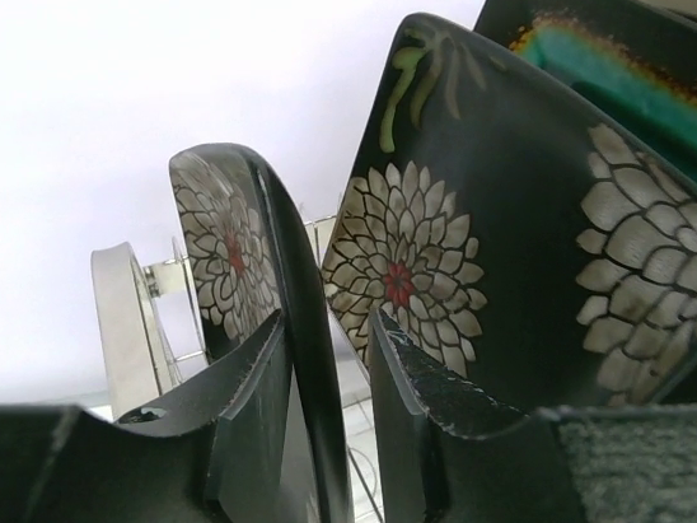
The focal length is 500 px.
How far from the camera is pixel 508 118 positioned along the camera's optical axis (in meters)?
0.212

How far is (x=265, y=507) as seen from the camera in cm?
8.6

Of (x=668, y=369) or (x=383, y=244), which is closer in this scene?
(x=668, y=369)

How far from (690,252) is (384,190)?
174mm

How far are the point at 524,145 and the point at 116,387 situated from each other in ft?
0.653

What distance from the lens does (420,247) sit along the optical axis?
11.14 inches

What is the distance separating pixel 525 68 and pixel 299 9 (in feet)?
0.818

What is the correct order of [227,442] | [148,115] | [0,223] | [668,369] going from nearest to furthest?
1. [227,442]
2. [668,369]
3. [148,115]
4. [0,223]

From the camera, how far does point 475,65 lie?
22.2 centimetres

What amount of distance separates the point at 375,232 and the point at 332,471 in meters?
0.196

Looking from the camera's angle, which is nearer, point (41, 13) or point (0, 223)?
point (41, 13)

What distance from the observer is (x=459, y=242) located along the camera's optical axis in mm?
255

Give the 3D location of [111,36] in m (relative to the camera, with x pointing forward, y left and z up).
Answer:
(0.364, 0.177, 0.168)

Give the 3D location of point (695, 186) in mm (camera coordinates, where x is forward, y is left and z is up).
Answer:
(143, -98, 21)

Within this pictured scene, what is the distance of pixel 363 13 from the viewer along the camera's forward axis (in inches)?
15.72

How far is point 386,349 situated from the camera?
0.106 meters

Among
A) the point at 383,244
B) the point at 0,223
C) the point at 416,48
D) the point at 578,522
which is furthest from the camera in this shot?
the point at 0,223

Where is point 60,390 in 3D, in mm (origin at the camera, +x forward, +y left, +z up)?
(623, 368, -164)

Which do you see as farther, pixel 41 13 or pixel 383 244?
pixel 41 13

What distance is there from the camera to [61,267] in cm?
49.5

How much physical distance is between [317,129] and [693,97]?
12.43 inches

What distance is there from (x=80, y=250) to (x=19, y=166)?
4.02 inches

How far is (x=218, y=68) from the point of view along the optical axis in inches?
15.74
